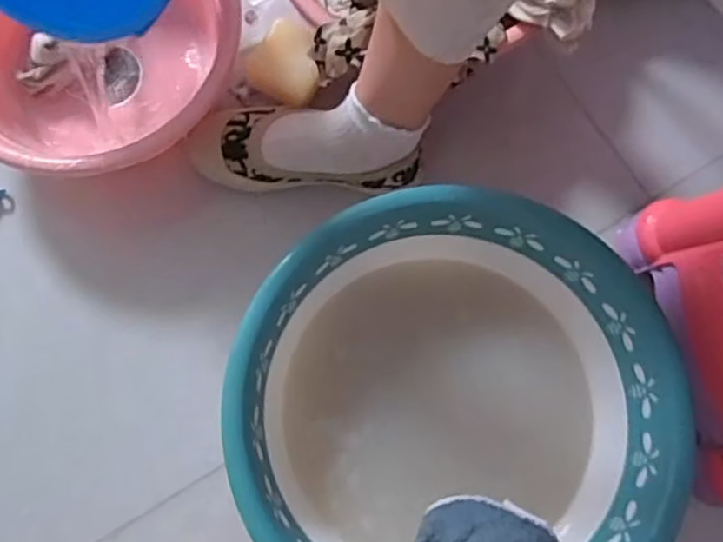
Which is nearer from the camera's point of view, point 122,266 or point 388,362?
point 388,362

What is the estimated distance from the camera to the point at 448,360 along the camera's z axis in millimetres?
632

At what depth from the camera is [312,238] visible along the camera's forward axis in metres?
0.545

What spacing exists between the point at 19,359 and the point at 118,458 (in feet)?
0.480

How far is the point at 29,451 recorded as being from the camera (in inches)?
24.36

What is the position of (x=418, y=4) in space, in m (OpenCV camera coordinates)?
(0.039, -0.187, 0.464)

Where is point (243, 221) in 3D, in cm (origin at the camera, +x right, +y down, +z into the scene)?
(-13.0, -5.4, 70.2)

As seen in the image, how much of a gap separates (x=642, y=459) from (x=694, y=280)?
0.561 ft

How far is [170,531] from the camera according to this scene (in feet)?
2.004

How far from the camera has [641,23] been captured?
2.440 ft

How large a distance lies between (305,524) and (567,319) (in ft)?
1.052

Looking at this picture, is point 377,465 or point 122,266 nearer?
point 377,465

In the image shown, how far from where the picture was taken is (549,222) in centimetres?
57.0

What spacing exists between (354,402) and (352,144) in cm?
24.2

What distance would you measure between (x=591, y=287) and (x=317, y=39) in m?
0.337

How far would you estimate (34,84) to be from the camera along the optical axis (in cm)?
66.7

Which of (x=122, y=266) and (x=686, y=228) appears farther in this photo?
(x=122, y=266)

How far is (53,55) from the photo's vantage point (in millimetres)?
645

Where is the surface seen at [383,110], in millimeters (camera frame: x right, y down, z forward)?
(18, -142, 582)

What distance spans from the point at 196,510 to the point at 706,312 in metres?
0.504

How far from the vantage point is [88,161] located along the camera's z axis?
570mm
